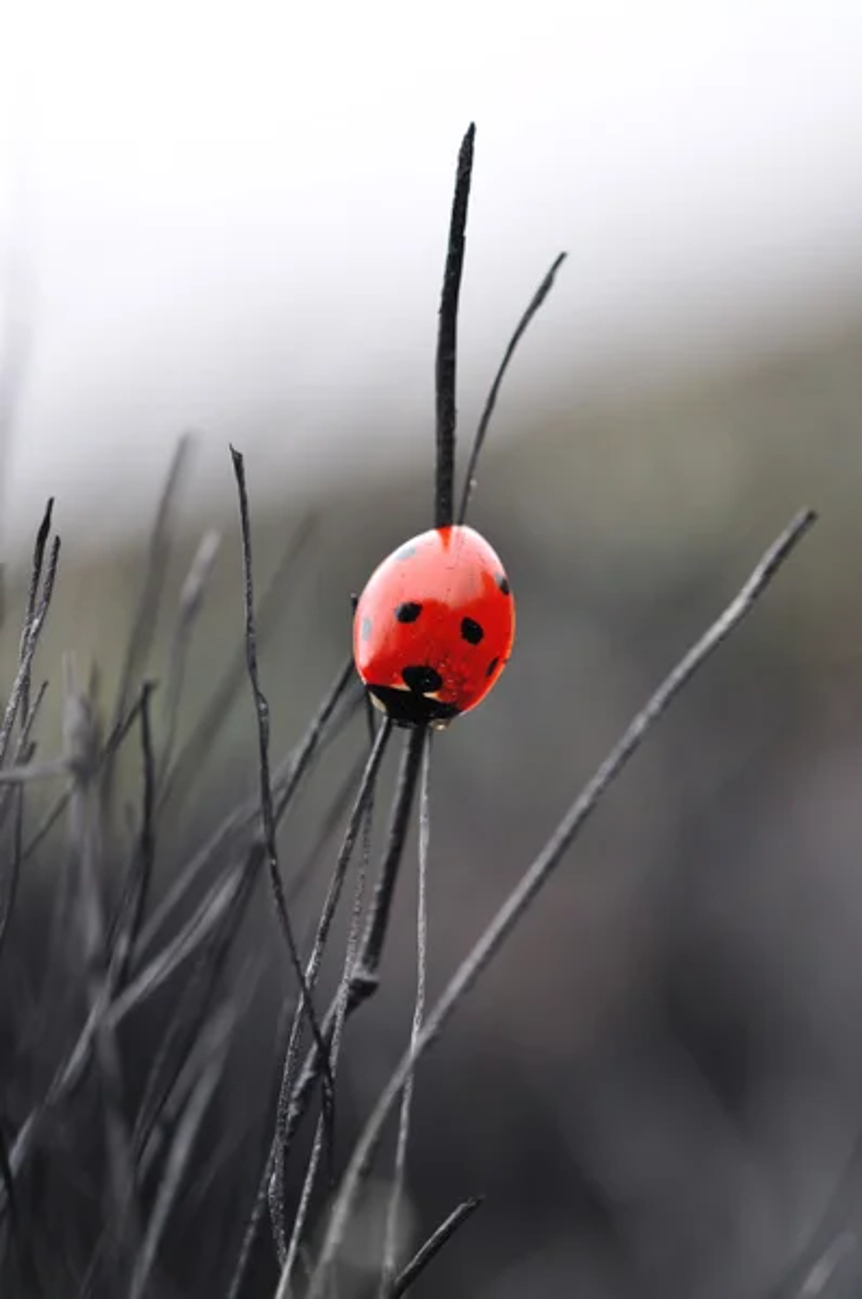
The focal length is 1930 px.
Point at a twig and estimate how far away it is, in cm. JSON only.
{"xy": [540, 882], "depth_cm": 6.4}
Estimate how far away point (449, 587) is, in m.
0.091
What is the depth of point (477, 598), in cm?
9.2
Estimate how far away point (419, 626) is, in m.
0.092
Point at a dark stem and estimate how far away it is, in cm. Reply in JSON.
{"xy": [269, 786], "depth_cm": 6.6}
